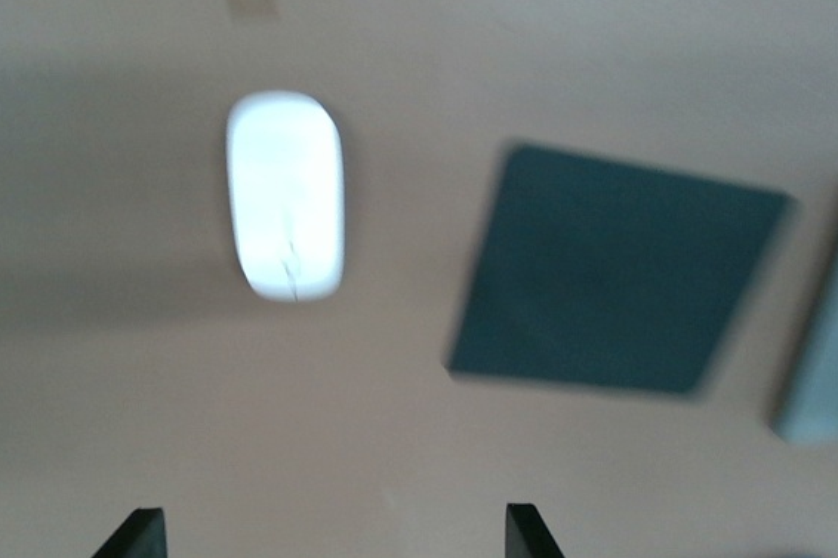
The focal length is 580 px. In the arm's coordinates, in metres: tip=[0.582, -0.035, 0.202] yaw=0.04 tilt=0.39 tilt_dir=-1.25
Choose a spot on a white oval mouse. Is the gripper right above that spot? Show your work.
White oval mouse: pixel (283, 138)
Going straight down, the gripper lands at: (317, 262)
Offset right in the picture ≈ -0.013 m
Offset up in the picture ≈ 0.071 m
Picture right, in the arm's axes = (cos(yaw), sin(yaw)) = (cos(0.04), sin(0.04)) = (0.999, 0.040)
Picture up, in the arm's axes = (-sin(yaw), cos(yaw)) = (-0.040, 0.999)
Move = offset right × picture right + offset up × picture up = -0.013 × (0.999, 0.040) + 0.071 × (-0.040, 0.999) = (-0.016, 0.070) m
Goal = tip + move = (0.582, -0.035) + (-0.016, 0.070) = (0.566, 0.035) m
Distance to move = √((-0.016)² + 0.070²) = 0.072 m
Lined up (within 0.02 m)? 0.072 ≥ 0.02, so no
